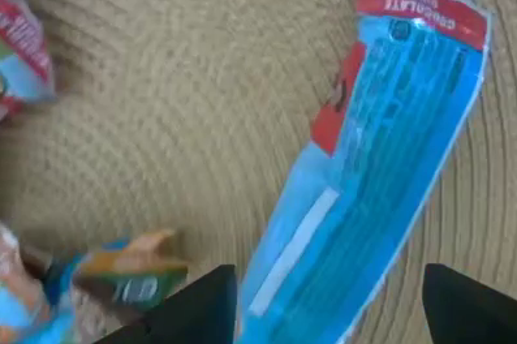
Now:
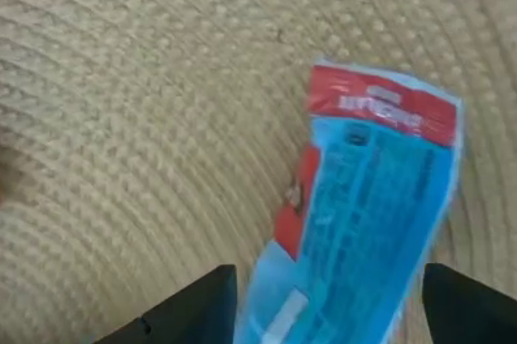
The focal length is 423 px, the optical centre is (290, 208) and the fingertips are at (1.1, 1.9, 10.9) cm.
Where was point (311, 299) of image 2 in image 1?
[343, 192]
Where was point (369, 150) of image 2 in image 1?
[409, 43]
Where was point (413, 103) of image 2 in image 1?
[448, 9]
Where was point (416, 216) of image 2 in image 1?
[446, 108]
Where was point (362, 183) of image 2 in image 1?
[401, 74]
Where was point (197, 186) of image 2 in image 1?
[242, 92]
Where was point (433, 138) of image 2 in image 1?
[464, 40]
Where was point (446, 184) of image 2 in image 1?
[475, 81]
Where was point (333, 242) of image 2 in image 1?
[369, 131]
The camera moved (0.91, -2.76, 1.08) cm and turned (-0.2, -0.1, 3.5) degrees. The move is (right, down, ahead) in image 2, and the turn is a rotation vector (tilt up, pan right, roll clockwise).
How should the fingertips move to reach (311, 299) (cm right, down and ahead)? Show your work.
Same point in image 1: (343, 192)
Lens distortion: small
Without the rotation = (343, 192) rotated by (0.2, 0.1, -3.5) degrees = (343, 187)
Disparity in y = 187 - 299 = -112 px
Pixels from centre = 187 - 208 = -21 px
Depth = (focal length · move down - pixels from centre · move ahead) / disparity = (423 · (-2.76) - (-21) · 1.08) / (-112) = (-1167.48 - (-22.68)) / (-112) = -1144.8 / (-112) = 10.2 cm
Right of the camera = (x - centre x) · depth / focal length = (311 - 290) · 10.2 / 423 = 0.5 cm
Down from the camera = (y - centre y) · depth / focal length = (299 - 208) · 10.2 / 423 = 2.2 cm
Offset = (right, down, depth) - fingertips = (0.5, 2.2, 10.2) - (1.1, 1.9, 10.9) = (-0.6, 0.3, -0.7) cm
Is that point where the fingertips would close? yes
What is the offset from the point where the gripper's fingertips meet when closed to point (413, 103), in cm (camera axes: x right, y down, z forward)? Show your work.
Same point in image 1: (448, 9)
Lens distortion: small
Without the rotation = (448, 9) rotated by (0.2, 0.1, -3.5) degrees = (437, -2)
Disparity in y = -2 - 103 = -105 px
Pixels from centre = -2 - 208 = -210 px
Depth = (focal length · move down - pixels from centre · move ahead) / disparity = (423 · (-2.76) - (-210) · 1.08) / (-105) = (-1167.48 - (-226.8)) / (-105) = -940.68 / (-105) = 9.0 cm
Right of the camera = (x - centre x) · depth / focal length = (413 - 290) · 9.0 / 423 = 2.6 cm
Down from the camera = (y - centre y) · depth / focal length = (103 - 208) · 9.0 / 423 = -2.2 cm
Offset = (right, down, depth) - fingertips = (2.6, -2.2, 9.0) - (1.1, 1.9, 10.9) = (1.5, -4.1, -1.9) cm
Is that point where the fingertips would close? no
